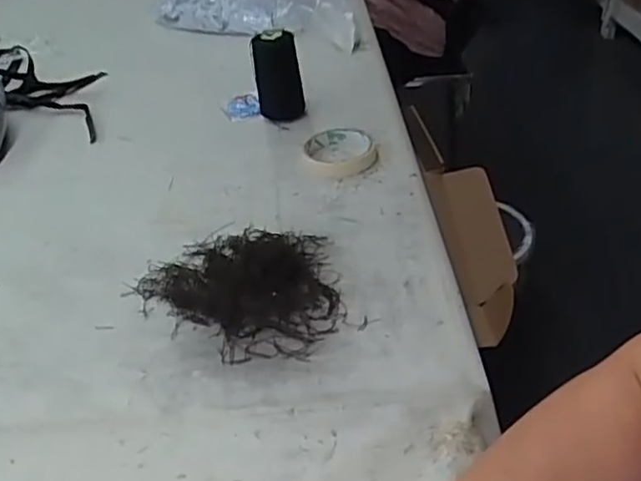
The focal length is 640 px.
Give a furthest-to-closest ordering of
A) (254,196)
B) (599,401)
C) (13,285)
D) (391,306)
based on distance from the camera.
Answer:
(254,196)
(13,285)
(391,306)
(599,401)

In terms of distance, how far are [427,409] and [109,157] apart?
1.890ft

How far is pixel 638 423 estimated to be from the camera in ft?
1.088

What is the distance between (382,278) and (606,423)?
27.1cm

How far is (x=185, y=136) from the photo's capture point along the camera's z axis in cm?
85.1

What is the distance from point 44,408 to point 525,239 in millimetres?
1043

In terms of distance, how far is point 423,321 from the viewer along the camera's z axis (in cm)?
53.8

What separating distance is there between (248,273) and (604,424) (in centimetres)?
33.8

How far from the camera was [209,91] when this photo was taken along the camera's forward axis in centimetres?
96.0

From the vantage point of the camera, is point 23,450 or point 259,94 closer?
point 23,450

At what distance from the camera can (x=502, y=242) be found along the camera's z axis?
3.973 ft

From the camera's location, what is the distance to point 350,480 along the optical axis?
415 mm

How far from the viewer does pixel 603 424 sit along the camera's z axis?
1.095ft

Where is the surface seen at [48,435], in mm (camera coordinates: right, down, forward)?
(-195, 140, 465)

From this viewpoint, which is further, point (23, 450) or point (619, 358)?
point (23, 450)

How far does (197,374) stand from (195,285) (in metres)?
0.108

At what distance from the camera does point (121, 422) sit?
1.526ft

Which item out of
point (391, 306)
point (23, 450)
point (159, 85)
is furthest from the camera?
point (159, 85)

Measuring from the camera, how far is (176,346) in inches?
21.14

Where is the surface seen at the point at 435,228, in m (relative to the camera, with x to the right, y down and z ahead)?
(0.112, -0.012, 0.629)

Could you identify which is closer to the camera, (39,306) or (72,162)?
(39,306)

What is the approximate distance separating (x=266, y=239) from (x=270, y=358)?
0.489ft

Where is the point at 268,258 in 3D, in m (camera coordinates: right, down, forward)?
(-0.048, 0.017, 0.599)
